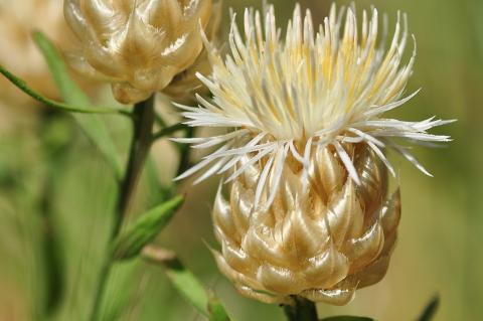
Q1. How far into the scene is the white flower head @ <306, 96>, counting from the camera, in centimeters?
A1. 11.7

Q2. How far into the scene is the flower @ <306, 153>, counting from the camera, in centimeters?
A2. 11.5

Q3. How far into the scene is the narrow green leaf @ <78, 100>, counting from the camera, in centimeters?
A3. 14.3

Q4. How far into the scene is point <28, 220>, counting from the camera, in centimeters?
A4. 16.6

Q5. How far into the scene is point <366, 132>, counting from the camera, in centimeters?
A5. 11.9

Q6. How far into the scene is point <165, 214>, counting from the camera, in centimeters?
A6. 12.7

